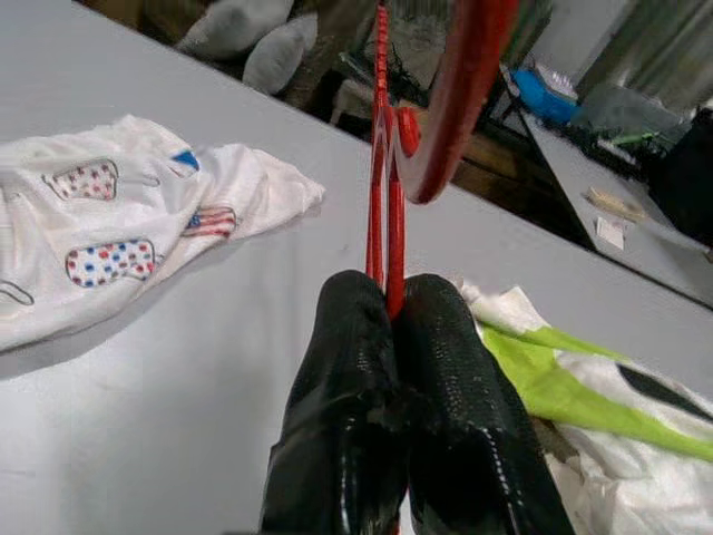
Is the distance from the camera to the point at [243, 166] greater than the distance to the point at [142, 161]?
yes
What's the range from the camera to the point at [91, 142]?
around 365 mm
How far into the scene is the point at [670, 488], counting from the camera?
around 290 mm
how much farther is the point at [576, 183] compared to the point at [39, 143]
around 663 mm
